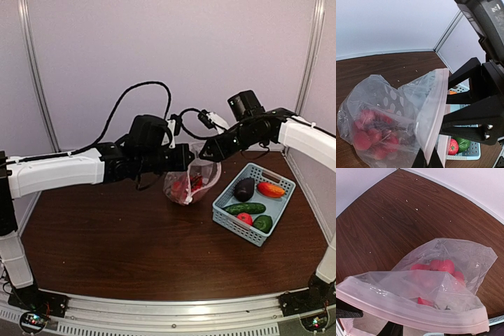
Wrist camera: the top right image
The actual distance between point (337, 146) and point (457, 52) is close to 69.7 cm.
The actual distance between point (487, 134) and point (392, 46) is close to 54.4 cm.
The actual distance between point (345, 52) and point (348, 6) is close to 19.4 cm.
The camera is separated from point (337, 146) by 23.1 cm.
Looking through the camera, point (502, 144) is about 48.5 cm away.
